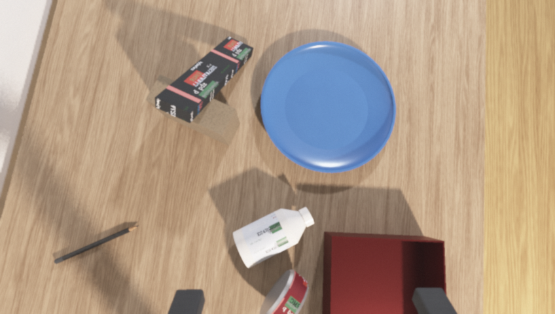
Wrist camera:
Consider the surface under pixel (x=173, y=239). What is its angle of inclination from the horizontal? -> about 0 degrees
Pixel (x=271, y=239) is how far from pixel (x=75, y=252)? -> about 33 cm
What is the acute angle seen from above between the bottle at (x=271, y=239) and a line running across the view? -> about 26 degrees
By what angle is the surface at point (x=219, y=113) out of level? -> about 0 degrees
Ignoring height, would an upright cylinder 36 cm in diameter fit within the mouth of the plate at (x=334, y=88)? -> no
